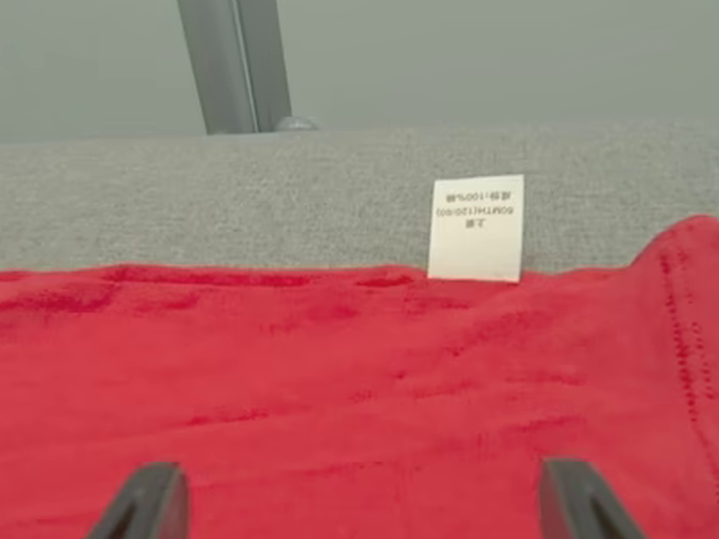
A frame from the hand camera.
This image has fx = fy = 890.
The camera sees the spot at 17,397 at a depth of 0.233 m.
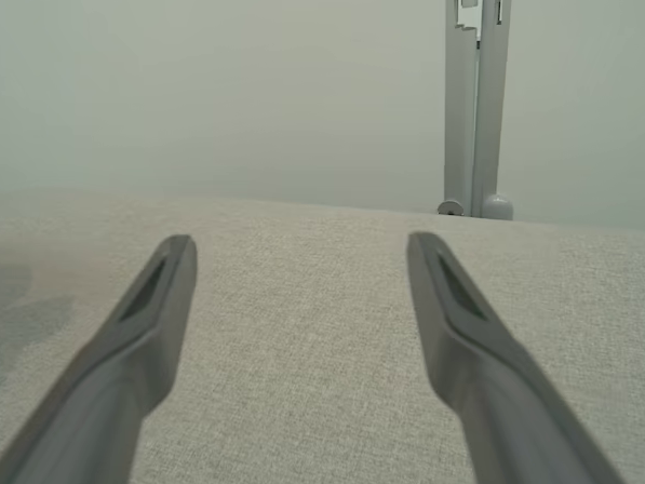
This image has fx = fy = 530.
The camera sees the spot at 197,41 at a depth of 0.761 m.
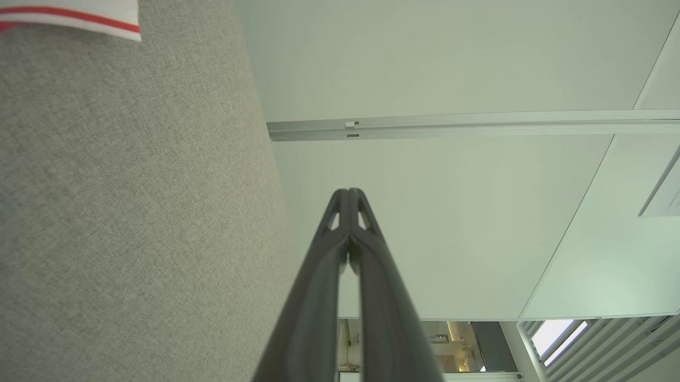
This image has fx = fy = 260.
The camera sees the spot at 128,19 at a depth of 0.125 m.
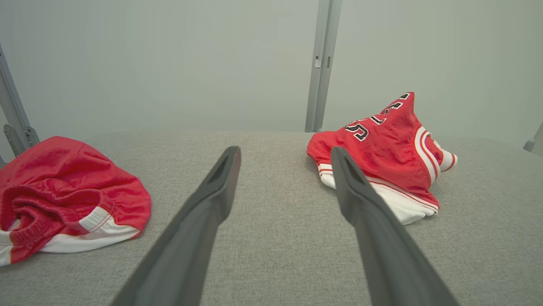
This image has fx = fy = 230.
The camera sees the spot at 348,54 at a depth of 0.731 m.
